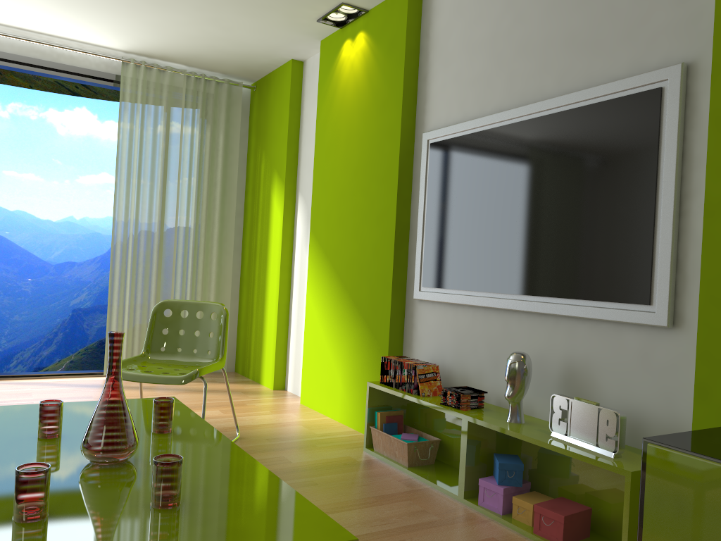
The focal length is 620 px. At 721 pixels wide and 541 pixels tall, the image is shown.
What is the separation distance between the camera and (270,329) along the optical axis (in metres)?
5.05

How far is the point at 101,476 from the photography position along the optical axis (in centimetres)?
179

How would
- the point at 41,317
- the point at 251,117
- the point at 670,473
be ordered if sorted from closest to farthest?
the point at 670,473 < the point at 251,117 < the point at 41,317

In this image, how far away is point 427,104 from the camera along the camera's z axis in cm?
355

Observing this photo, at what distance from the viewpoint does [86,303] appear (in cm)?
1068

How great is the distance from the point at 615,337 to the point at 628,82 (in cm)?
98

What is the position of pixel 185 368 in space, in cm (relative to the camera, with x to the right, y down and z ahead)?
(-94, 52, 335)

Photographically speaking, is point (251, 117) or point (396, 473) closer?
point (396, 473)

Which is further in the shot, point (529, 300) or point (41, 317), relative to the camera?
point (41, 317)

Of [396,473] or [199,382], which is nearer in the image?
[396,473]

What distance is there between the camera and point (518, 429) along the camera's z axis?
2.51 meters

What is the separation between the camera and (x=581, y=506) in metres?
2.37

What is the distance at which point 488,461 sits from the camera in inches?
109

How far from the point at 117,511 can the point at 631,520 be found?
1573 millimetres

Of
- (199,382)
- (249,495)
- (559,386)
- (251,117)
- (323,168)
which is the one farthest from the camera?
(251,117)

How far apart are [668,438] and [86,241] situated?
10.6 meters

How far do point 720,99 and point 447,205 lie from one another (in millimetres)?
1478

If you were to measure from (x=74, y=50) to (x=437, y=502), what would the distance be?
169 inches

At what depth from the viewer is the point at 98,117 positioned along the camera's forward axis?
10.7 m

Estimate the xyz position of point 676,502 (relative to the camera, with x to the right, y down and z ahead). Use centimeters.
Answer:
(78, 57, 154)

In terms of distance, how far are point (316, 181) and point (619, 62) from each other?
7.96ft

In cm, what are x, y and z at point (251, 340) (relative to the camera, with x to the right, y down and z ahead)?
(-95, 61, 541)

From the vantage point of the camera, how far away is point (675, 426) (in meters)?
2.19
